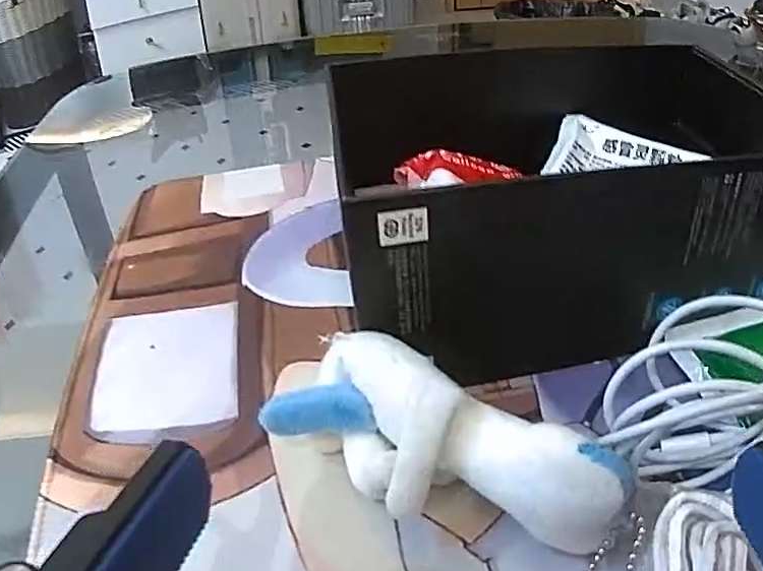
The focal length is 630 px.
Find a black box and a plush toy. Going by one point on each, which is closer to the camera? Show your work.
Black box: pixel (508, 278), depth ≈ 17.9 cm
Plush toy: pixel (406, 425), depth ≈ 14.8 cm
Compare the depths: 14.8 < 17.9
Closer to the camera: plush toy
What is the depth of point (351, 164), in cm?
26.4
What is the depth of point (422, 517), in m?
0.162
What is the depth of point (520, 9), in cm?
128.0
